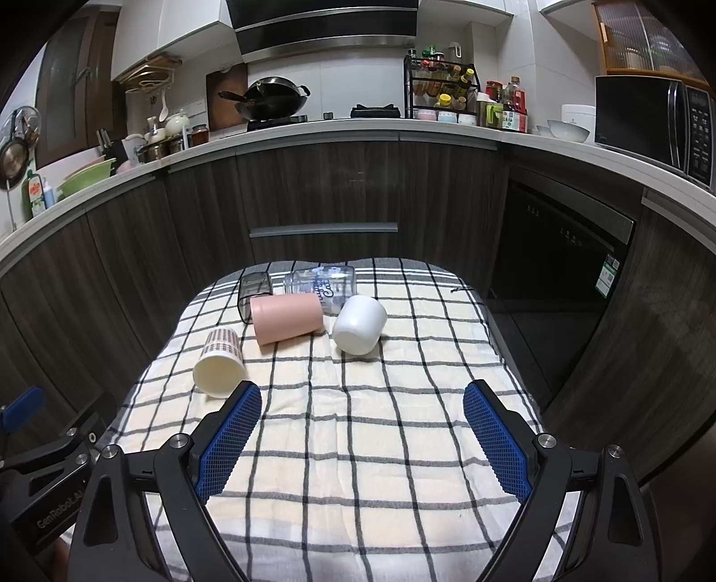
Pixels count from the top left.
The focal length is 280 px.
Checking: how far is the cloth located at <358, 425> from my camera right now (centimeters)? 29.6 cm
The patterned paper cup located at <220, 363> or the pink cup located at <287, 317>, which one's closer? the patterned paper cup
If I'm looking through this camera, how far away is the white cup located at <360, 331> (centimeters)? 35.7 cm
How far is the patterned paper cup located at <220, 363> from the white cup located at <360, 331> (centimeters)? 18.4 cm
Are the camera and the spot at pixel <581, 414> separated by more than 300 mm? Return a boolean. true
